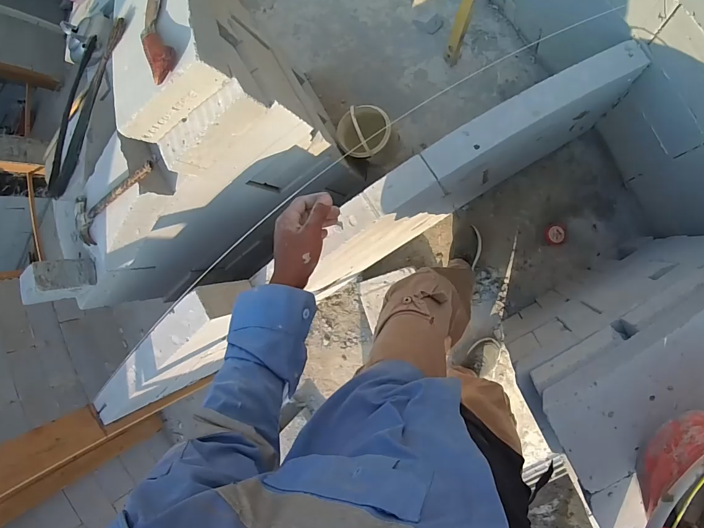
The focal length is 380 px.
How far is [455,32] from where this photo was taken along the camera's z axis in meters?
1.106

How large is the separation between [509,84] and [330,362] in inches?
49.64

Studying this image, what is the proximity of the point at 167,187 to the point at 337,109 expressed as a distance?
86.0cm

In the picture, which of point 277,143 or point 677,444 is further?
point 277,143

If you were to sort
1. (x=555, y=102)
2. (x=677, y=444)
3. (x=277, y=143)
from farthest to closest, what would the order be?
(x=277, y=143), (x=555, y=102), (x=677, y=444)

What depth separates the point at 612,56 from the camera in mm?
602

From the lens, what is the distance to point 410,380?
549 millimetres

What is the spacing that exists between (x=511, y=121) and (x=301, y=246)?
0.509 meters

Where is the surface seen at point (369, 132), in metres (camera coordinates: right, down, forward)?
(0.044, -0.415, 1.151)

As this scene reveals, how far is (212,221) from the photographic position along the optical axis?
0.990 meters

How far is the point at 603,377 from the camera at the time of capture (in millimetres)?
438

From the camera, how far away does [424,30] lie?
4.273 feet

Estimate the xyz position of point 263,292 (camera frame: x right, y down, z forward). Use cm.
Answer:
(-11.3, 3.5, 47.7)

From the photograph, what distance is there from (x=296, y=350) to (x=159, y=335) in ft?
1.472

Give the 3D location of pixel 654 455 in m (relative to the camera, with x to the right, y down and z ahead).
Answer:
(0.415, 0.267, 0.354)

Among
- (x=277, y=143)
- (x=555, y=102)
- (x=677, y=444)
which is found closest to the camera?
(x=677, y=444)

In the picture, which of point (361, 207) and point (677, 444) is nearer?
point (677, 444)

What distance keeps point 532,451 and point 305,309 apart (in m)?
1.206

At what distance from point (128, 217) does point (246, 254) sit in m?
0.644

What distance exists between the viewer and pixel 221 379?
0.419 meters

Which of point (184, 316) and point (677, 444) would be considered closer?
point (677, 444)

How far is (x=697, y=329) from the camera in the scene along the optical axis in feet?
1.239

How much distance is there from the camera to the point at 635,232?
1.051m
